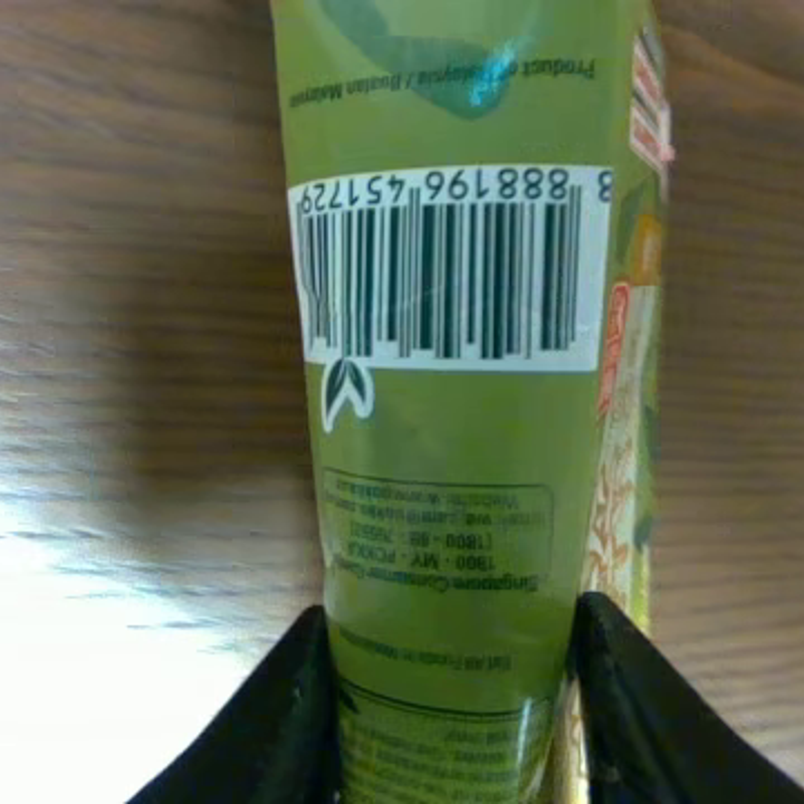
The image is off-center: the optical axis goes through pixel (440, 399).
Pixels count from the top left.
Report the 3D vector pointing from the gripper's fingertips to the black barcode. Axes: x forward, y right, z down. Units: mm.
(-21, 1, -47)
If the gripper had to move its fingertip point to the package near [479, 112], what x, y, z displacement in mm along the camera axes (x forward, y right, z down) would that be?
(-23, 4, -63)
